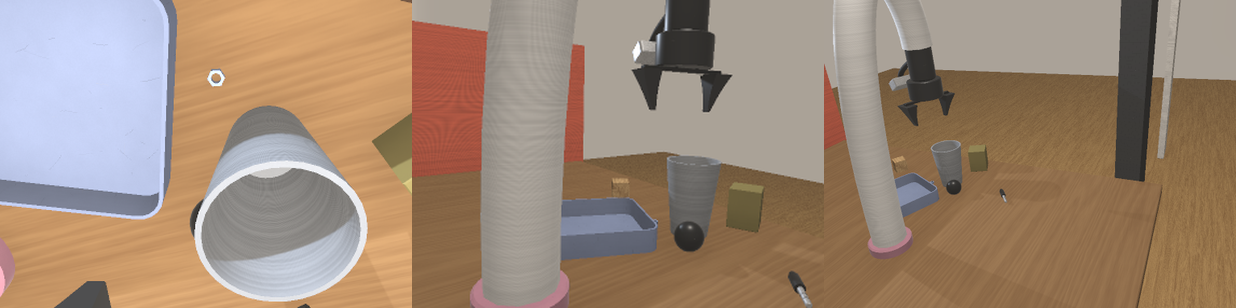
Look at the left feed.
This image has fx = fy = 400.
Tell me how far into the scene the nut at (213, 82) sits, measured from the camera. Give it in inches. Depth: 10.3 in.
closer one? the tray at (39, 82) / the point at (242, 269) The closer one is the point at (242, 269).
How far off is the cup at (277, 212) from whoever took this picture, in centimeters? 25.0 cm.
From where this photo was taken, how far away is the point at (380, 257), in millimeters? It's 310 mm away.
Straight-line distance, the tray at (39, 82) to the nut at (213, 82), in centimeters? My estimate is 11.2 cm.
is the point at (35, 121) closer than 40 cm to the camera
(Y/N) Y
